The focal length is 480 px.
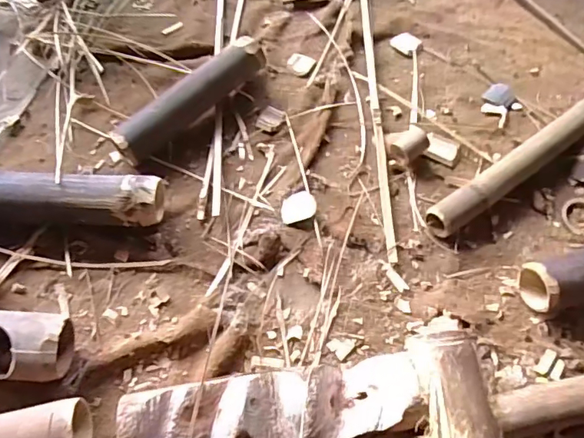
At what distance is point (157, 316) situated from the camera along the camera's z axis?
56.1 cm

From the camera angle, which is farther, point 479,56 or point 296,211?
point 479,56

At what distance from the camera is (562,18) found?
84.1 cm

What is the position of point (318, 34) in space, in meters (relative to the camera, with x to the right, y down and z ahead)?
(0.042, -0.305, 0.794)

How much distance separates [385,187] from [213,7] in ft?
1.470

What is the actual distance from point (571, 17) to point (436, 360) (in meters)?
0.668

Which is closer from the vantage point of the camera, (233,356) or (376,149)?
(233,356)

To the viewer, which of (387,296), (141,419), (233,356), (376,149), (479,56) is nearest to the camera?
(141,419)

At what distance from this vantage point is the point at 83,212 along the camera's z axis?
585mm

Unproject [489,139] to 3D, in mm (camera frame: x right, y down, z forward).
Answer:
(280, -115, 718)

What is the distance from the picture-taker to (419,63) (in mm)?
784

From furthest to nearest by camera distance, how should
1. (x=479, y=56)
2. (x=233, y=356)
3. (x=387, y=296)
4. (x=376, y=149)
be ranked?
(x=479, y=56)
(x=376, y=149)
(x=387, y=296)
(x=233, y=356)

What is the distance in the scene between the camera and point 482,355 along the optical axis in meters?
0.567

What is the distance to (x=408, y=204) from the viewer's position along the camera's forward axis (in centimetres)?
65.9

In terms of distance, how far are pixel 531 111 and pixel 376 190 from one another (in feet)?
0.918

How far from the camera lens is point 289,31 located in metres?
0.801

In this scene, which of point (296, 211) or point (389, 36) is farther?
point (389, 36)

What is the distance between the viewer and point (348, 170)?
680 millimetres

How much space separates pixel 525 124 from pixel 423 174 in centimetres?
18.6

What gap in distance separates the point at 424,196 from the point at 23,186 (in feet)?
1.672

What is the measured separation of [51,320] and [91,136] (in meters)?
0.290

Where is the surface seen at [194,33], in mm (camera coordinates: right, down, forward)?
(-163, -309, 777)

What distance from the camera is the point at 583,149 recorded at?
696 mm
